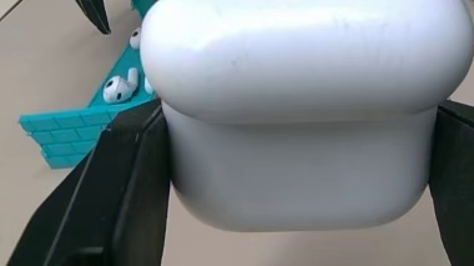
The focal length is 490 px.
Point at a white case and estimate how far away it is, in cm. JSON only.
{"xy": [302, 91], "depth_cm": 7.2}
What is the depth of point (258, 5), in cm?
7.1
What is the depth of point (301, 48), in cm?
7.0
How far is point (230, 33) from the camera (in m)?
0.070
